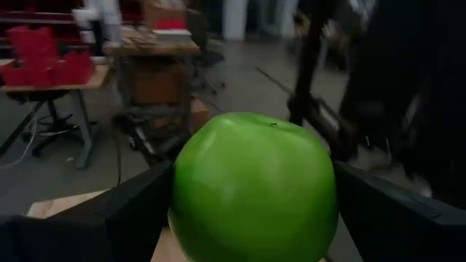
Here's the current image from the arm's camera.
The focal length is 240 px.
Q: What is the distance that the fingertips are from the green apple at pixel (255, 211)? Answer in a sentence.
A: It's 3.0 cm.
